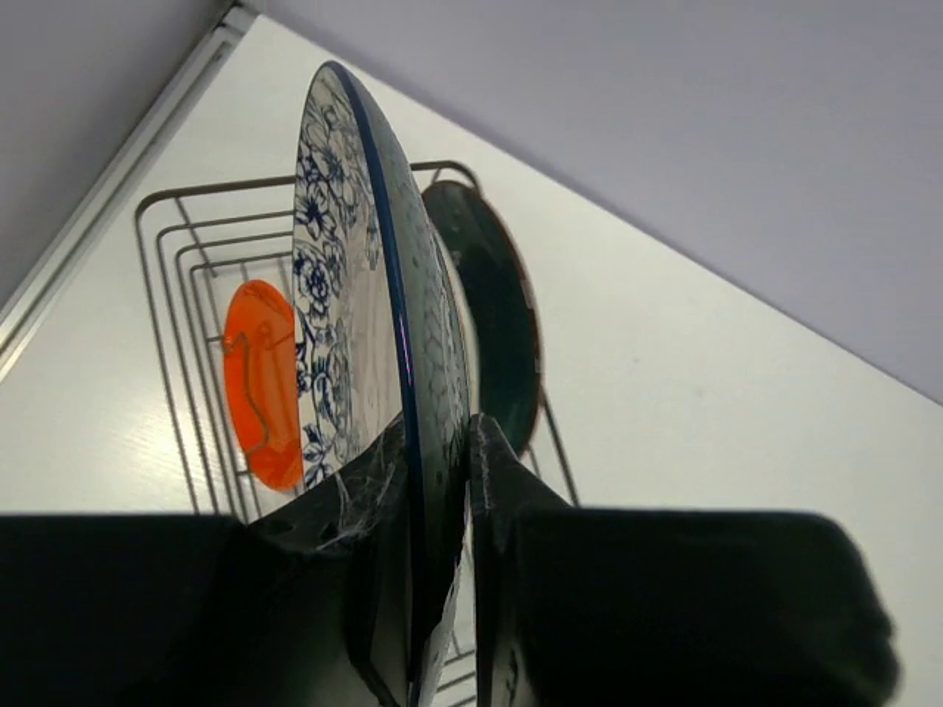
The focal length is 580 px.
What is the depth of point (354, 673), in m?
0.071
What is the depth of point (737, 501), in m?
0.610
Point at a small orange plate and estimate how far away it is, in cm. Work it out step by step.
Position in the image: (260, 320)
Endpoints: (254, 280), (266, 483)
Size in the image = √((266 − 254)² + (483 − 280)²) = 203 px
Real size ≈ 14.9 cm
Distance from the camera = focal length × real size / size in the image = 580 × 14.9 / 203 = 42.6 cm
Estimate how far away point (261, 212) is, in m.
0.516
